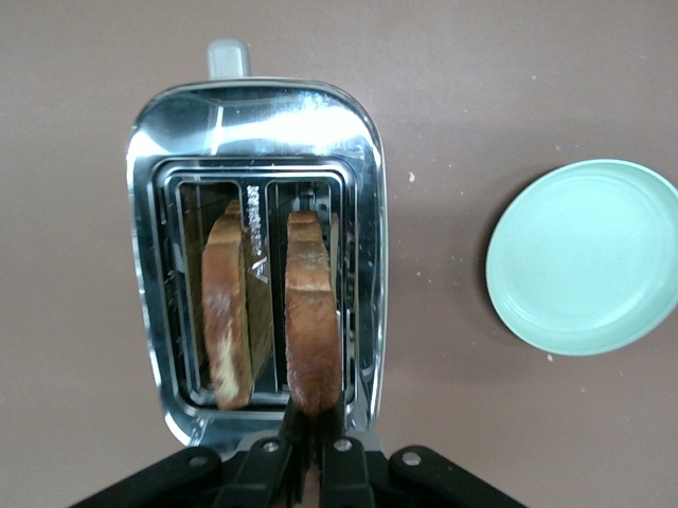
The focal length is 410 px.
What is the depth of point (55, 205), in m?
0.425
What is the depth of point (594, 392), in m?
0.461
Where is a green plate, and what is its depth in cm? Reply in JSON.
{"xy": [583, 267], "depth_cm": 41.6}
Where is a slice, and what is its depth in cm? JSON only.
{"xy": [311, 327], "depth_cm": 13.2}
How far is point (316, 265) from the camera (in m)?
0.157
